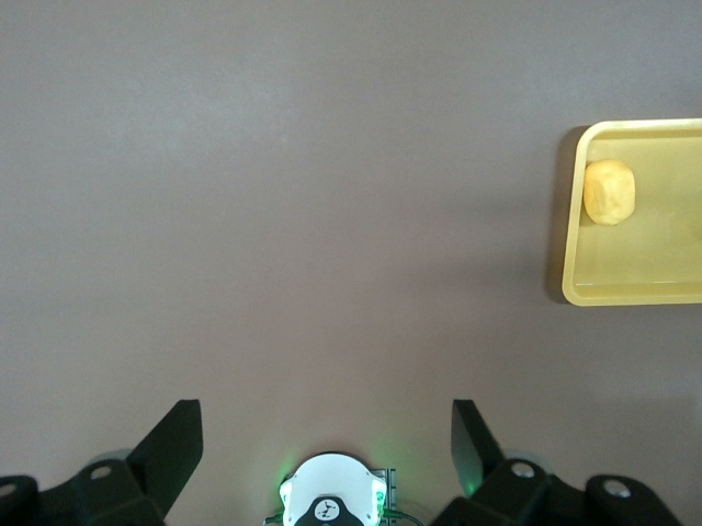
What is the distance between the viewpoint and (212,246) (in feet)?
2.033

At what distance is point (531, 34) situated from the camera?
544mm

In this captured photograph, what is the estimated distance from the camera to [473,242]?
0.614 m

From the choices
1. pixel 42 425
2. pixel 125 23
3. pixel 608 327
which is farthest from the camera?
pixel 42 425

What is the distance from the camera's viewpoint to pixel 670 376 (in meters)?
0.661

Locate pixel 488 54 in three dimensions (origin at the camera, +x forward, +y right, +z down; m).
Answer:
(0.551, 0.175, -0.279)

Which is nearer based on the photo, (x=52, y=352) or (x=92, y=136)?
(x=92, y=136)

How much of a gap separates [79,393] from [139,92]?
48.5 cm

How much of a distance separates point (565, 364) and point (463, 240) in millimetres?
260

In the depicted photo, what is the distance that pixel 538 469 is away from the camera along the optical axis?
10.5 cm

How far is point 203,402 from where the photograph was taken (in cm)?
68.6

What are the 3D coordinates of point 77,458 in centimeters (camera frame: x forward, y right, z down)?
(71.9, -47.3, 32.6)

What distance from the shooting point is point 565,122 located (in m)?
0.570

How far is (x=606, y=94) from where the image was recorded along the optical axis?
56.0 centimetres

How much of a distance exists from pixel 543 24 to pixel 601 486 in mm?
602

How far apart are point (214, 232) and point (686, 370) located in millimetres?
752

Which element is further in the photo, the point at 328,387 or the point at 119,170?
the point at 328,387

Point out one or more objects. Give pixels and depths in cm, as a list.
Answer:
- potato (609,192): 55.2 cm
- tray (647,275): 62.4 cm
